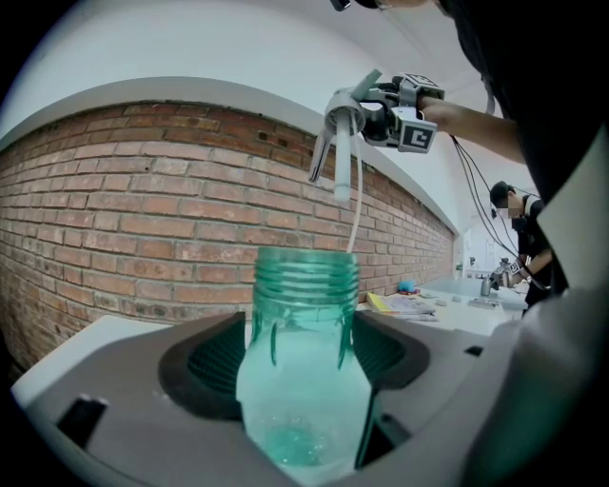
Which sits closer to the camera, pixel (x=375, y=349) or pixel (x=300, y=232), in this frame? pixel (x=375, y=349)
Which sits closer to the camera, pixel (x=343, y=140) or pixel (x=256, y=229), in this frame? pixel (x=343, y=140)
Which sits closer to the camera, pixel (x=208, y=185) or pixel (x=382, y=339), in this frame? pixel (x=382, y=339)
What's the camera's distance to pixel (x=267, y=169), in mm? 436
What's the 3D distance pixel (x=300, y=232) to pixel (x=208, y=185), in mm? 319
